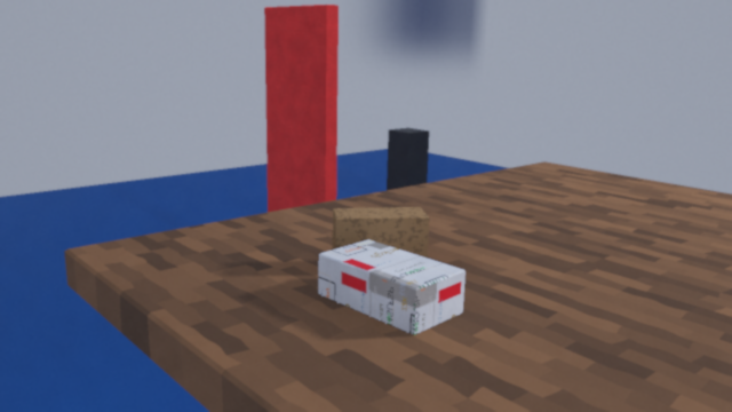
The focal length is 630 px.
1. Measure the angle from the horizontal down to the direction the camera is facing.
roughly 14°
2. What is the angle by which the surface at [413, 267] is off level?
roughly 0°
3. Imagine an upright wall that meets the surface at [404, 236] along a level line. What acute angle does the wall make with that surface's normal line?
roughly 90°
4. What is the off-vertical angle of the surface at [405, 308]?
roughly 0°
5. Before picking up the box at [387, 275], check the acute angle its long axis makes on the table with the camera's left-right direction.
roughly 45°
